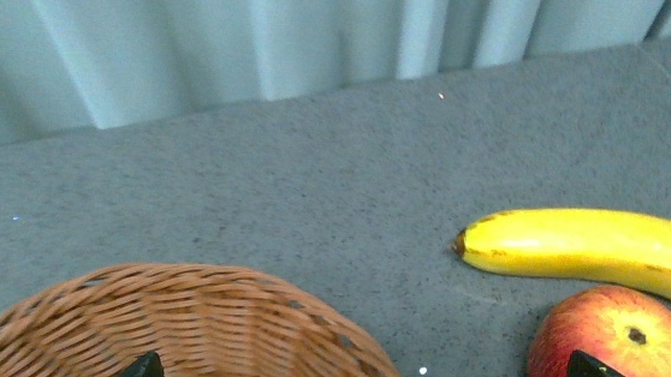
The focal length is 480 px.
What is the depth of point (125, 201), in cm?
34.9
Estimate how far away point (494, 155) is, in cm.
36.3
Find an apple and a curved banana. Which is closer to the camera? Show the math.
Apple: at (619, 324), depth: about 21.0 cm
Curved banana: at (646, 252), depth: about 26.6 cm
Comparison: 21.0 < 26.6
Closer to the camera: apple
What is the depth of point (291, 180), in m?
0.354
